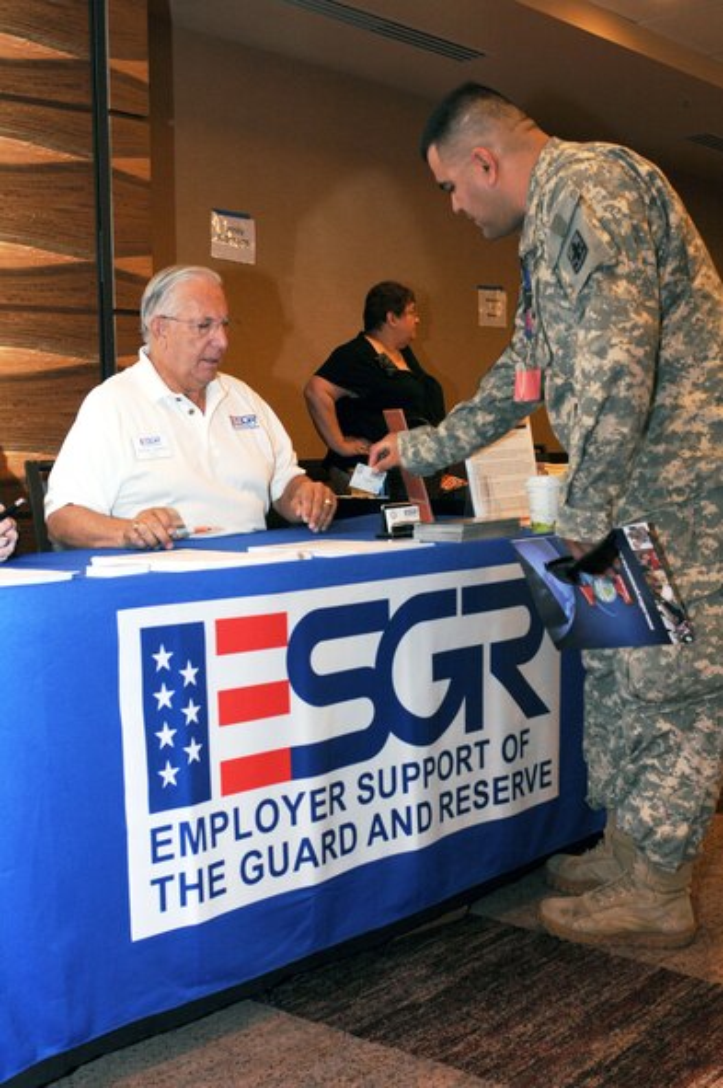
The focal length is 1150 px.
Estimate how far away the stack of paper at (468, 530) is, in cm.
224.2
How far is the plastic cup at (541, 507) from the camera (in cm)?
221.5
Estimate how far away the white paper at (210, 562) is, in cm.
180.4
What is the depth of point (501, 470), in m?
2.61
